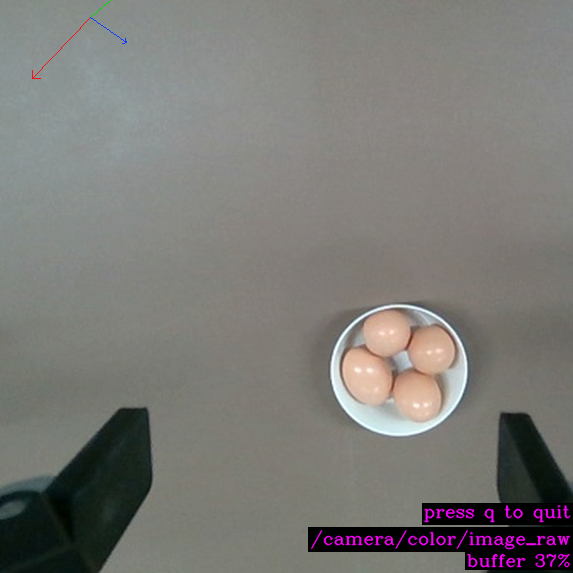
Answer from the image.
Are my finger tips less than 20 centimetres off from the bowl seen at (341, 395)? Nope.
